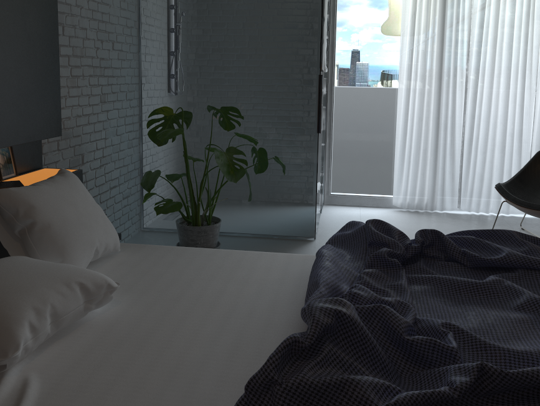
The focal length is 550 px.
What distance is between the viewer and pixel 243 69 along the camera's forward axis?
4.09 metres

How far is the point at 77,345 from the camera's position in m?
1.74

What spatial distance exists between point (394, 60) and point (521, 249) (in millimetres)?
3311

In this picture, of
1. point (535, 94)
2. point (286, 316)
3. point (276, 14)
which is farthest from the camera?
point (535, 94)

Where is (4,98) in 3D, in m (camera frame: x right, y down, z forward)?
(-1.12, -0.44, 2.30)

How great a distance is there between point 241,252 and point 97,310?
81 cm

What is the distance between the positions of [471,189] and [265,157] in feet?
7.59

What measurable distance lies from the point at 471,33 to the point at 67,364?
4.46 metres

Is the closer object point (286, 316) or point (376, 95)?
point (286, 316)

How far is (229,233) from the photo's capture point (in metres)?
4.40

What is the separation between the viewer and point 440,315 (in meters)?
1.81

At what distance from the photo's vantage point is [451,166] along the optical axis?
201 inches

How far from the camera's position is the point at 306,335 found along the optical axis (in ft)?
4.46

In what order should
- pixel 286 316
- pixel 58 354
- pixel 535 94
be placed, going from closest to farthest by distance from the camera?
pixel 58 354 < pixel 286 316 < pixel 535 94

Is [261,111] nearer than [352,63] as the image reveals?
Yes

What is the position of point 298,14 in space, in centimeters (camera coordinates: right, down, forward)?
(21, -138, 394)

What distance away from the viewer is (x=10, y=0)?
228 centimetres

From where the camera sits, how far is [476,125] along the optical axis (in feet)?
16.5

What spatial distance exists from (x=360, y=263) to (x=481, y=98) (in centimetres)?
339

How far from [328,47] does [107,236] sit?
337 centimetres

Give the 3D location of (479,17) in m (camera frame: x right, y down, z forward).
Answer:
(1.89, -1.66, 4.80)

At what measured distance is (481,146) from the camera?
5.06 meters

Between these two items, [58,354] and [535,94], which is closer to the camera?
[58,354]
